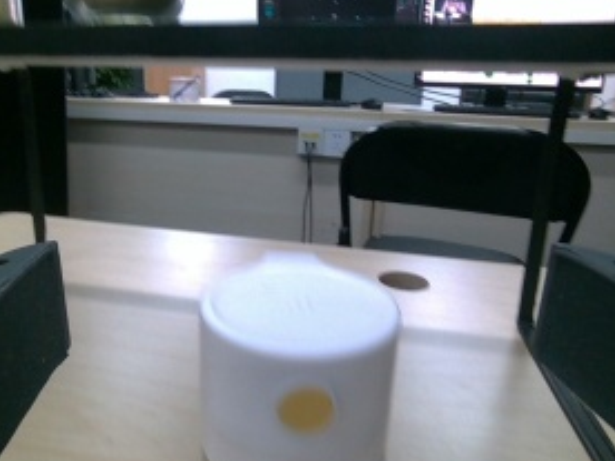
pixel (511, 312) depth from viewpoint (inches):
17.7
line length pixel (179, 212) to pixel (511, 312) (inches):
56.5
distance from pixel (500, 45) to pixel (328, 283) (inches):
4.5
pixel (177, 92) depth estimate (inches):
68.6
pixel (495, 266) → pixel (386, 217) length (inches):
41.8
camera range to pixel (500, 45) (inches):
7.5
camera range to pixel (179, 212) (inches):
67.8
